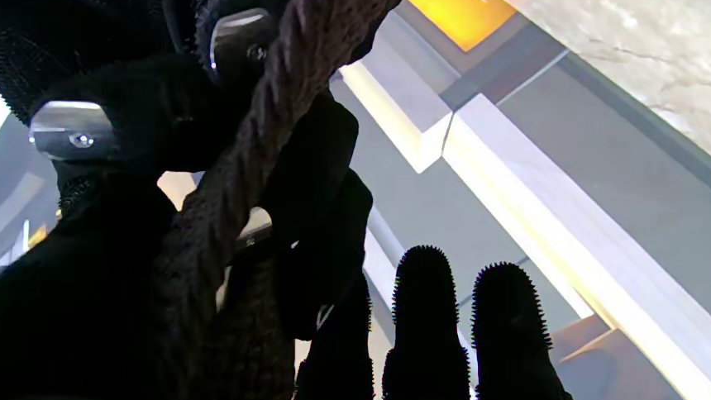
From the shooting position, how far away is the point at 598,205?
1.293 ft

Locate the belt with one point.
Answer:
[273, 99]

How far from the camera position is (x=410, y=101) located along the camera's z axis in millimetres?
511

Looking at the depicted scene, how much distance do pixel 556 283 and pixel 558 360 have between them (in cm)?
6.3

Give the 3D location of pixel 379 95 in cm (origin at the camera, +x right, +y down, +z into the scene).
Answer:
(2.7, -12.0, 53.2)

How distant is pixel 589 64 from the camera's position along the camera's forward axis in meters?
0.44

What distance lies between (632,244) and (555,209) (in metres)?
0.06

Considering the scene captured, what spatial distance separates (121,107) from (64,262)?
0.03m

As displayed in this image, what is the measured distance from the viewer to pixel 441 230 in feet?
1.46

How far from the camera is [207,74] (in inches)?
3.19

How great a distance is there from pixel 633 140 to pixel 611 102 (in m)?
0.04

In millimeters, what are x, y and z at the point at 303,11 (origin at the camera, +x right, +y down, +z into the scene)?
(-9, -30, 74)

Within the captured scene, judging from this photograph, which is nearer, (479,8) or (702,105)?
(702,105)

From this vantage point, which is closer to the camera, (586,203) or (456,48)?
(586,203)

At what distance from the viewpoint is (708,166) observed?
37.2cm

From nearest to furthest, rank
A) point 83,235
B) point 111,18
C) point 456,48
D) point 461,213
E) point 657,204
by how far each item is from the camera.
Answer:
point 83,235 < point 111,18 < point 657,204 < point 461,213 < point 456,48

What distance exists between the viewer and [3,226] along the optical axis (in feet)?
2.95

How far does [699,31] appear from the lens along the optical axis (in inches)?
10.28
